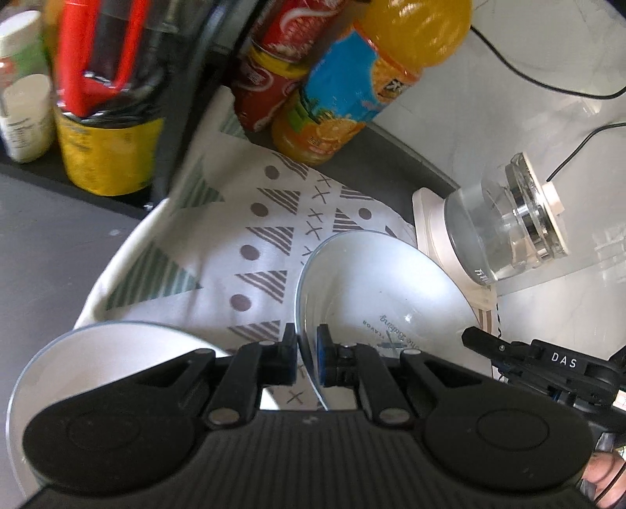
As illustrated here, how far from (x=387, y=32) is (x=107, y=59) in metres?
0.202

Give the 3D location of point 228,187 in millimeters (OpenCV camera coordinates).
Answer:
(-77, -72, 269)

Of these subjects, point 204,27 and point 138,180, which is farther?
point 138,180

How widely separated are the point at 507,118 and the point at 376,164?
8.43 inches

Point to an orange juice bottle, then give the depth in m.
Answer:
(352, 94), 0.230 m

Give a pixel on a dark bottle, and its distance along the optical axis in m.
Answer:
[106, 102], 0.117 m

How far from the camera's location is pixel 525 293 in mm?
904

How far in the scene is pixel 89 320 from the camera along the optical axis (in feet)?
0.520

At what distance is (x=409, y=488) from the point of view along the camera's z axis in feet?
0.123

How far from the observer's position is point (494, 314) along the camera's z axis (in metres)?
0.488

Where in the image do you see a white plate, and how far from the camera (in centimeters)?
(98, 360), 15.4 centimeters

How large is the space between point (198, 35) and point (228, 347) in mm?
213

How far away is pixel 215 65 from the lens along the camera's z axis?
0.230m

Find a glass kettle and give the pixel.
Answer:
(501, 231)

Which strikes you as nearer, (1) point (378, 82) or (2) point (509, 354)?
(2) point (509, 354)

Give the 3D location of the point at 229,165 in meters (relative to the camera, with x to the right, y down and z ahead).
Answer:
(-0.079, -0.096, 0.271)

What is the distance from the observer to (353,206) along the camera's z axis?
0.347 meters

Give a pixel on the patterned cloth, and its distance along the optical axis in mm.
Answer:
[258, 219], 278 mm

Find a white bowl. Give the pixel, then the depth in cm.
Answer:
(376,298), 20.6 cm

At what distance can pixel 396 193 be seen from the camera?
0.400m

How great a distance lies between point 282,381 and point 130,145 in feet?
0.532

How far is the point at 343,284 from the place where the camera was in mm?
195

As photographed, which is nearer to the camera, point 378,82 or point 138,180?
point 138,180
